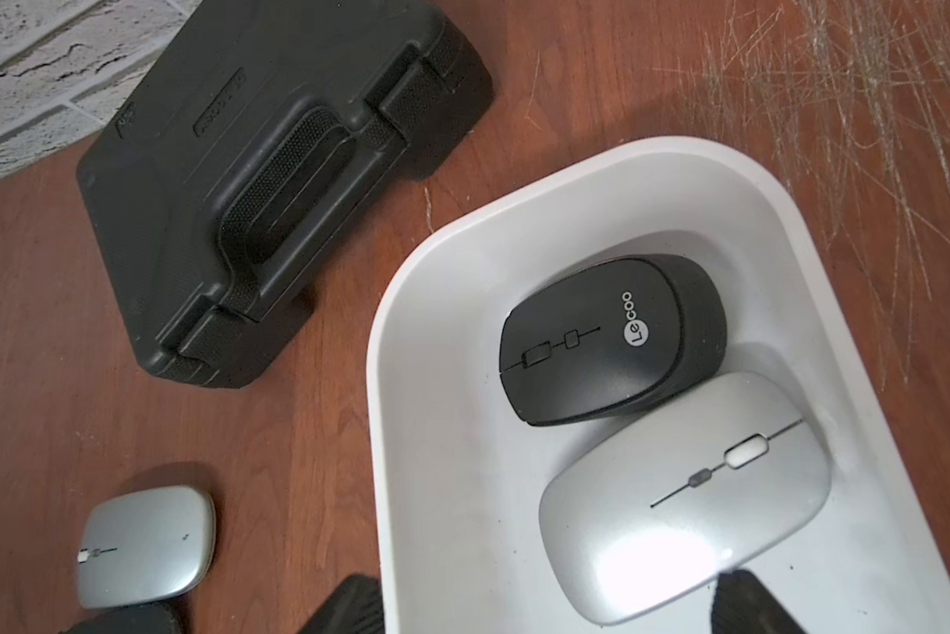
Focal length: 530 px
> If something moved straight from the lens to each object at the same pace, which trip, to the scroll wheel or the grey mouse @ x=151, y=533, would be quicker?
the scroll wheel
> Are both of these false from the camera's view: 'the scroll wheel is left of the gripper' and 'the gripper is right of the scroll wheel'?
yes
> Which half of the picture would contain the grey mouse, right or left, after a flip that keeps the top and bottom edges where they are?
right
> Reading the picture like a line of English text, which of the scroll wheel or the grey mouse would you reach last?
the scroll wheel
